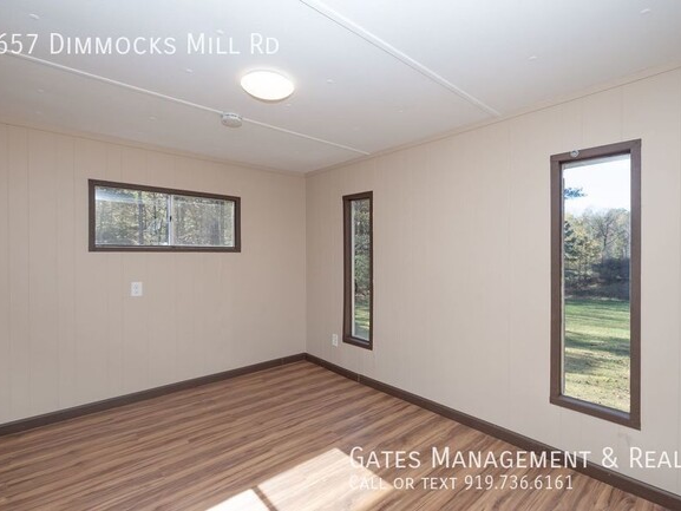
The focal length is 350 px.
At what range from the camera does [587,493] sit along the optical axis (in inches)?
81.1

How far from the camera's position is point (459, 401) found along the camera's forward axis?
2.99 metres

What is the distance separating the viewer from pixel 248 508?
6.65 feet

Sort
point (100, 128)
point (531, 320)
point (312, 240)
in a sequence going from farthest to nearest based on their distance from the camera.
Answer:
point (312, 240) → point (100, 128) → point (531, 320)

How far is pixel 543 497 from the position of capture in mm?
2049

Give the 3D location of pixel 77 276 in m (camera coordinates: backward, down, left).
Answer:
(-3.19, 0.19, 2.35)

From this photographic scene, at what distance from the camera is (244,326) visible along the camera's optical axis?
14.0ft

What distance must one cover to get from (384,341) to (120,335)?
2601mm

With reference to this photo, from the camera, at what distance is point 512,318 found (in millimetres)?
2630

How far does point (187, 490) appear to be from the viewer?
2190 mm

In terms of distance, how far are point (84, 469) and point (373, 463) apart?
1.98 meters

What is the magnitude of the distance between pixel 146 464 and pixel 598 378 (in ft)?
10.4

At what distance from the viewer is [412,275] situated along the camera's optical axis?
11.2ft

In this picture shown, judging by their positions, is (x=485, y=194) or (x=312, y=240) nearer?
(x=485, y=194)

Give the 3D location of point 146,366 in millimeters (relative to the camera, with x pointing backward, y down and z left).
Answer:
(-3561, 1118, 1942)

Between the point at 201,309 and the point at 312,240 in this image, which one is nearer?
the point at 201,309

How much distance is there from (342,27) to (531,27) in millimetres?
903

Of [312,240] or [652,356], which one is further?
[312,240]

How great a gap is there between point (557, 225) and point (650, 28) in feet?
3.86

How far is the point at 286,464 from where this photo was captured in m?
2.44

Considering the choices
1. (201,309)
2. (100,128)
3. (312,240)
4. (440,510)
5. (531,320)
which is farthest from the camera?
(312,240)

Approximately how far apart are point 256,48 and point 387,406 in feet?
10.2

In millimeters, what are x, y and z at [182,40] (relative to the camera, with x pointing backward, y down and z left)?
(-1790, -1091, 800)
